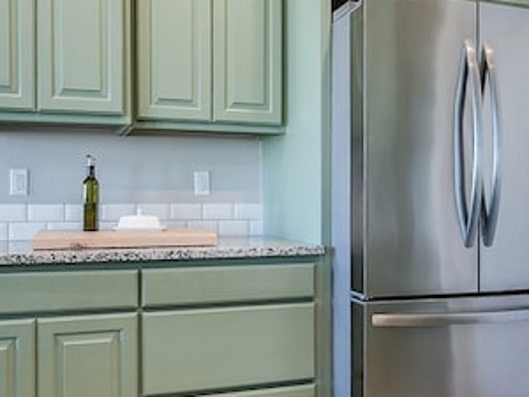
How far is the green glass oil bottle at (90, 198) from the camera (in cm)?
243.4
